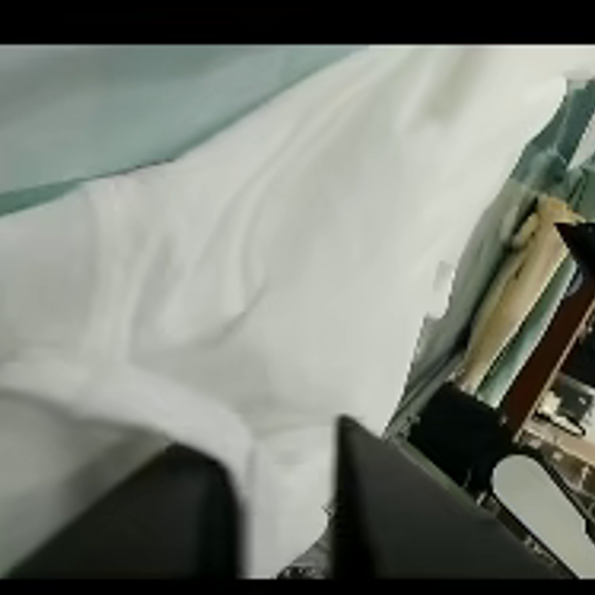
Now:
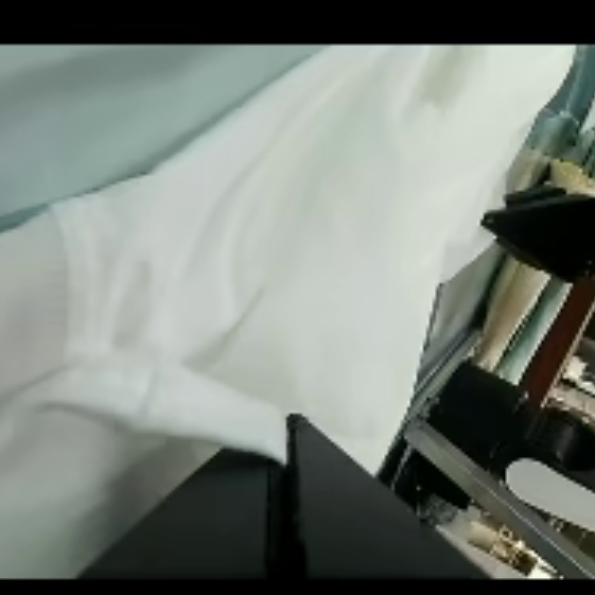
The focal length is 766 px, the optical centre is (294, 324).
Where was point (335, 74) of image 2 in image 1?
[345, 87]
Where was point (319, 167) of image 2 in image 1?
[325, 175]
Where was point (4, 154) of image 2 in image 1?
[43, 127]
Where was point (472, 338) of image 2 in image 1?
[453, 362]
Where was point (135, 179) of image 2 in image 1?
[157, 166]
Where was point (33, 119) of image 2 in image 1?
[72, 97]
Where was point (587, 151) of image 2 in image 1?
[573, 187]
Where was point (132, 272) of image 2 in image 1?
[148, 256]
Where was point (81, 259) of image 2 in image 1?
[103, 238]
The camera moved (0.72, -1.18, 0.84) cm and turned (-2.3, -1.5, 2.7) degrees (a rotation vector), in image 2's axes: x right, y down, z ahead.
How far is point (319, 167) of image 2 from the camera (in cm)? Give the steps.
Same point in image 1: (325, 175)
Lens distortion: small
Corrected for the turn = (325, 175) rotated by (2.3, 1.5, -2.7) degrees = (338, 141)
Shift in y = 141 - 167 = -26 px
Pixels from centre = 141 - 324 = -183 px
Depth = (focal length * move down - pixels from centre * move ahead) / shift = (766 * (-1.18) - (-183) * 0.84) / (-26) = (-903.88 - (-153.72)) / (-26) = -750.16 / (-26) = 28.9 cm
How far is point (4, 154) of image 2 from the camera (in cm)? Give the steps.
Same point in image 1: (43, 127)
Lens distortion: small
Corrected for the turn = (43, 127) rotated by (2.3, 1.5, -2.7) degrees = (53, 107)
Shift in x = 53 - 4 = 49 px
Pixels from centre = 53 - 294 = -241 px
Depth = (focal length * move right - pixels from centre * move ahead) / shift = (766 * 0.72 - (-241) * 0.84) / 49 = (551.52 - (-202.44)) / 49 = 753.96 / 49 = 15.4 cm
